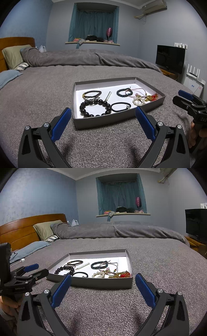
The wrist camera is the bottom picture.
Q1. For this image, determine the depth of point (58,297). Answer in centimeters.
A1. 6.2 cm

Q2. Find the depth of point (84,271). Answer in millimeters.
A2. 281 mm

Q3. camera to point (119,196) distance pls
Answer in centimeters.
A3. 227.1 cm

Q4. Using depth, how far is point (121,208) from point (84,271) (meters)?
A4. 2.341 m

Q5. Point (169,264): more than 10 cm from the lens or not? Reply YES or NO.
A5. YES

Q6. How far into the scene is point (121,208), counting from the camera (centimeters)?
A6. 206.9 cm

